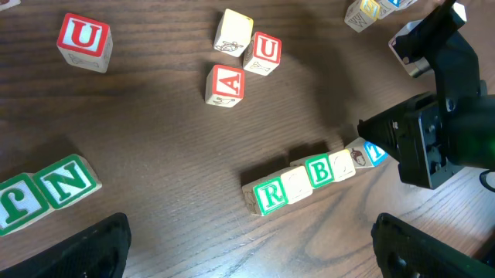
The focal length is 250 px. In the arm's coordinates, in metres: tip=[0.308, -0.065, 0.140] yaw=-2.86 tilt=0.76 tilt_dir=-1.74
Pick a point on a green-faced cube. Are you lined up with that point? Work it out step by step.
Green-faced cube: pixel (66, 181)
Going straight down, the gripper lands at: (184, 207)
Error right in the picture ≈ -0.087 m
Error up in the picture ≈ 0.018 m
Picture right, in the arm's axes = (cos(yaw), sin(yaw)) = (cos(-2.86), sin(-2.86)) = (-0.961, -0.278)
Picture up, in the arm's axes = (-sin(yaw), cos(yaw)) = (0.278, -0.961)
Move = error right * picture right + error up * picture up = -0.087 * (-0.961, -0.278) + 0.018 * (0.278, -0.961) = (0.089, 0.007) m
New position = tip + move = (0.308, -0.065) + (0.089, 0.007) = (0.397, -0.058) m
Distance to move = sqrt(0.089^2 + 0.007^2) = 0.089 m
Lined up (within 0.02 m)? 0.089 >= 0.02, so no
